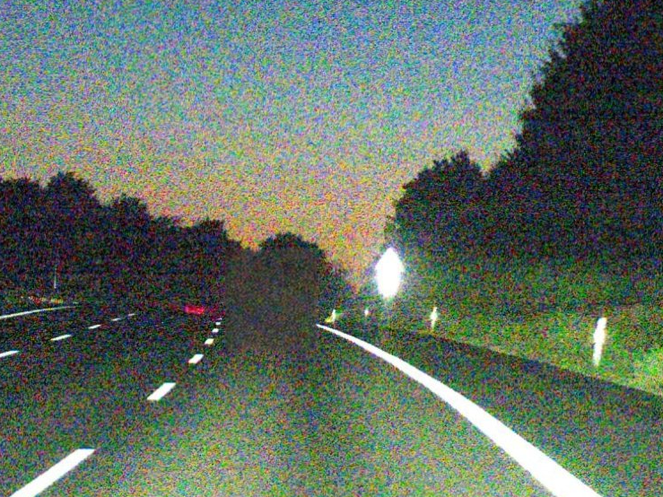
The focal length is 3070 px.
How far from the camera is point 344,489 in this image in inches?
869

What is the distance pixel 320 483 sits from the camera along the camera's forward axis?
2278cm

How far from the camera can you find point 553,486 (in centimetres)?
2285

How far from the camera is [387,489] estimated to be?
22.2m

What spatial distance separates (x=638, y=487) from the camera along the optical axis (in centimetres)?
2277

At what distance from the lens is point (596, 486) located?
74.6 ft

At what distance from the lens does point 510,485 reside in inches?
901
